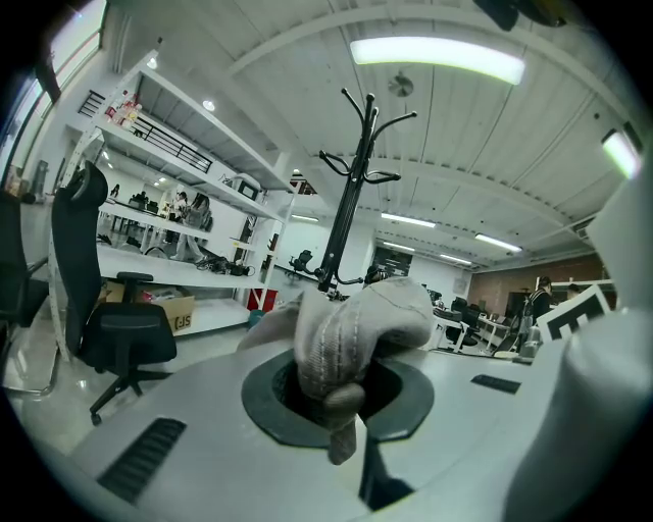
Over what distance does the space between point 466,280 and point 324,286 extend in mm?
6513

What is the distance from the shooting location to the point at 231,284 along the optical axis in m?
1.297

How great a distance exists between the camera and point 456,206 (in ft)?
7.697

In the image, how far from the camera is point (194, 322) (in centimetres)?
106.5

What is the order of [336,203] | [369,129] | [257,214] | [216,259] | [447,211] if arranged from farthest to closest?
[336,203], [447,211], [257,214], [216,259], [369,129]

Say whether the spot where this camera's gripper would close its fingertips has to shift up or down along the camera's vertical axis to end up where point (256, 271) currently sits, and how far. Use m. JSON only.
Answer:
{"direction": "down", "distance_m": 0.120}

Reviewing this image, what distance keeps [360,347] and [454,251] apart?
19.961ft

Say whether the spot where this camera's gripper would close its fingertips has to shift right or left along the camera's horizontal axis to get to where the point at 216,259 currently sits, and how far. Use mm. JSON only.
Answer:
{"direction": "left", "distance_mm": 1245}

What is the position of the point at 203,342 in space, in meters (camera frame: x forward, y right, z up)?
(1.119, -1.190, -0.790)

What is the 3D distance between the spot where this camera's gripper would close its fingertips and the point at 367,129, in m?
0.613

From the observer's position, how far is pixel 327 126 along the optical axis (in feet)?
5.586

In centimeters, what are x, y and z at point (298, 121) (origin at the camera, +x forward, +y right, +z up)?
(169.6, -42.1, 191.7)

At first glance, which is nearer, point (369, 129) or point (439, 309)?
point (369, 129)

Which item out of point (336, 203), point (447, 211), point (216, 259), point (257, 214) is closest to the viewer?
point (216, 259)

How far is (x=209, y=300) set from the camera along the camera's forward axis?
5.286 ft

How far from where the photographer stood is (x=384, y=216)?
3098 millimetres

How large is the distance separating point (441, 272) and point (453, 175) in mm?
4295

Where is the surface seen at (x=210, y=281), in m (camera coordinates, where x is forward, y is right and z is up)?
(1.144, -1.029, -0.198)

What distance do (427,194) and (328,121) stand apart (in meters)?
2.062

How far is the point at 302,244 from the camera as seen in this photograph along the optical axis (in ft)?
16.964

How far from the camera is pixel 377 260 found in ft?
18.027

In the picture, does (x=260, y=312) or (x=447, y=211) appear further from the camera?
(x=447, y=211)

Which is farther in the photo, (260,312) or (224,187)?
(260,312)

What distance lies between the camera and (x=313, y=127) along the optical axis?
1.769 metres

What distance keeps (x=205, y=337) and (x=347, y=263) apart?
4.156 meters

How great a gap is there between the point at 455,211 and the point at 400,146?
190.3cm

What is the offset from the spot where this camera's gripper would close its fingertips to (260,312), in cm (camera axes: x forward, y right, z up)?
(154.8, -80.1, -57.0)
